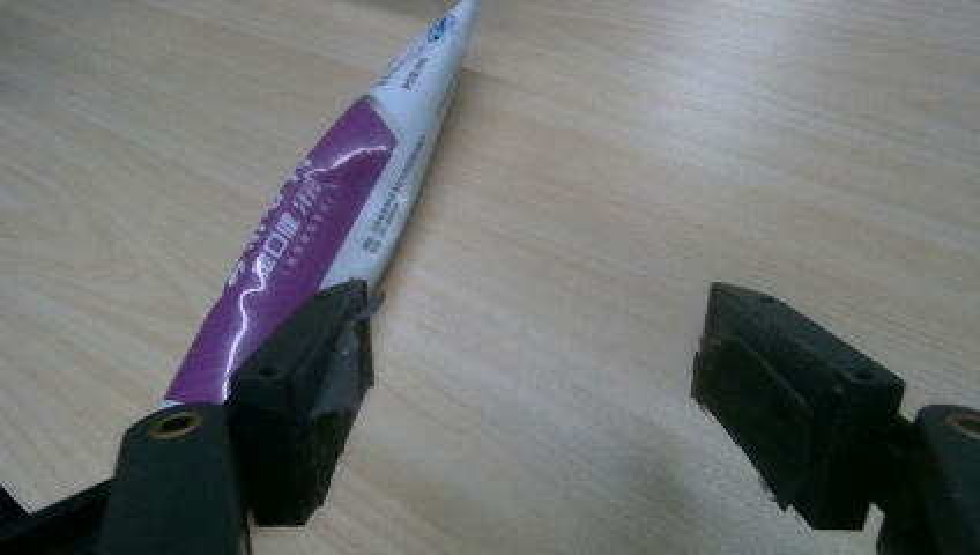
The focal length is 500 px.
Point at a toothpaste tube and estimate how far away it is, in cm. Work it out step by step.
Location: (324, 239)
Opposite edges: (288, 183), (394, 244)
Size in pixels = sqrt((394 - 288)^2 + (244 - 183)^2) = 122 px
Real size ≈ 3.5 cm
Depth = focal length * real size / size in pixels = 500 * 3.5 / 122 = 14.3 cm
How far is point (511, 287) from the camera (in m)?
0.157
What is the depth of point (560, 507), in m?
0.123
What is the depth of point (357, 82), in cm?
22.1
